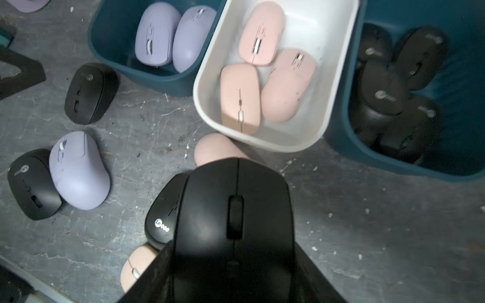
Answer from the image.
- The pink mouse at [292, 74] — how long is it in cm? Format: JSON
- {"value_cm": 10.8}
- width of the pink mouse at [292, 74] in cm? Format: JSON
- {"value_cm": 5.1}
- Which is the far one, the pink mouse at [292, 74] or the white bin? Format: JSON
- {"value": "white bin"}
